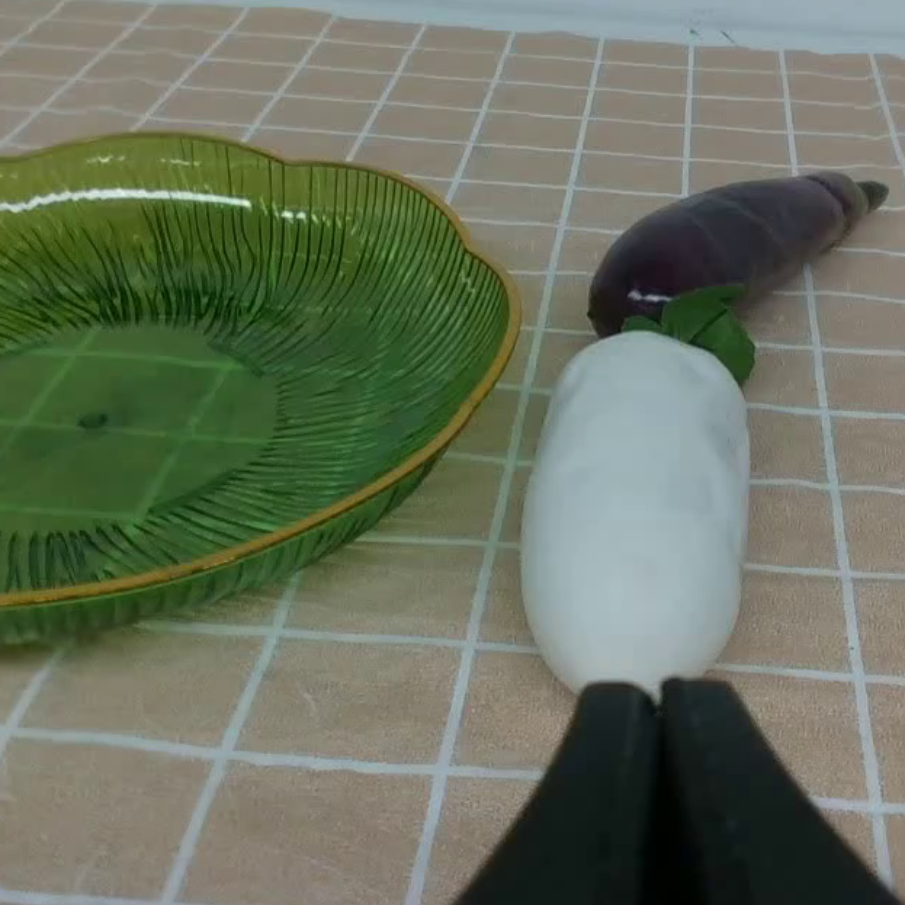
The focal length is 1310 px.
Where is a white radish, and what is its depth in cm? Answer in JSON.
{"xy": [635, 510], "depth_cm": 28.9}
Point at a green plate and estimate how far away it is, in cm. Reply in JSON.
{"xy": [67, 375], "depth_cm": 39.9}
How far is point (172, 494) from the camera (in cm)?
35.5
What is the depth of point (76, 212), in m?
0.442
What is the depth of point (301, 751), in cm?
28.9
